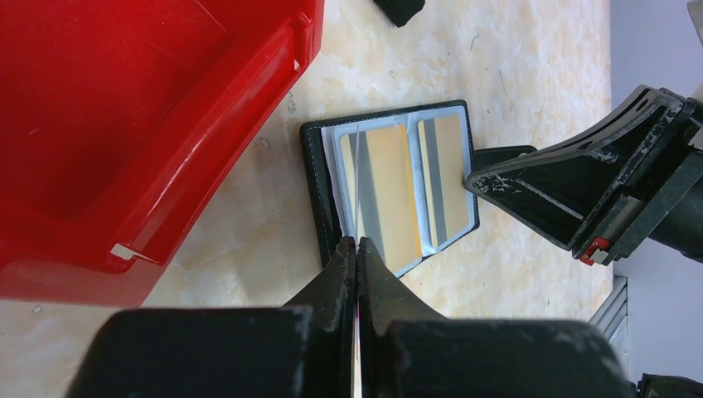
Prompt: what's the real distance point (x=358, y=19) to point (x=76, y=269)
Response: 18.7 cm

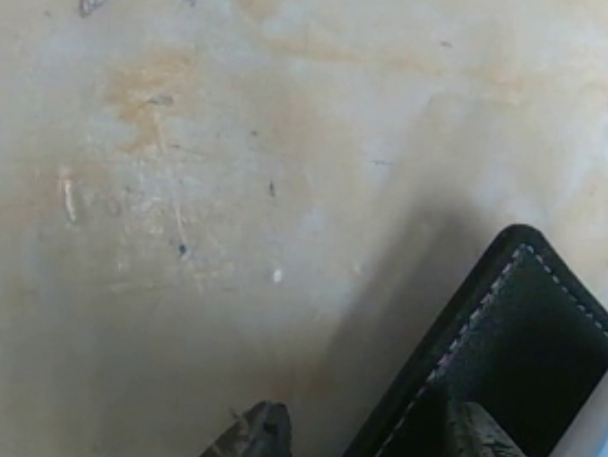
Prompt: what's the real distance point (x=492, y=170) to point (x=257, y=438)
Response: 6.8 cm

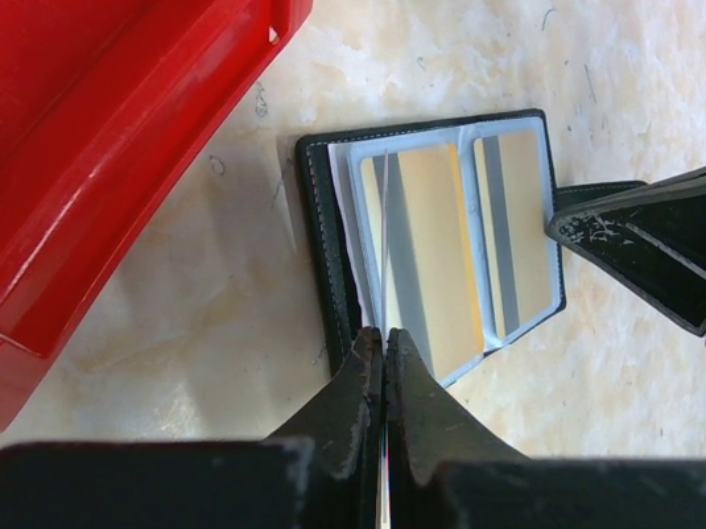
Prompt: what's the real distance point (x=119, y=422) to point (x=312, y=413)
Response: 8.2 cm

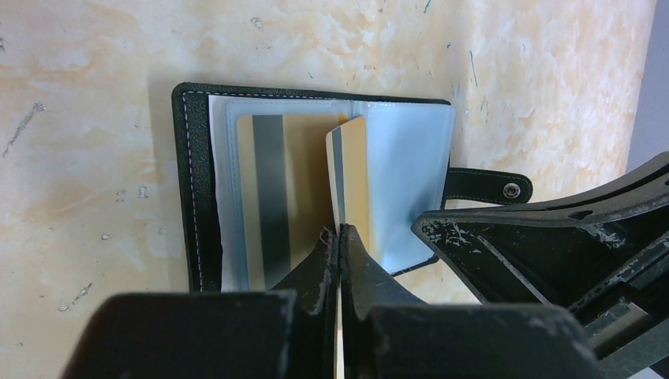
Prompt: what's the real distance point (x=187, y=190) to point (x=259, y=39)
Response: 6.7 cm

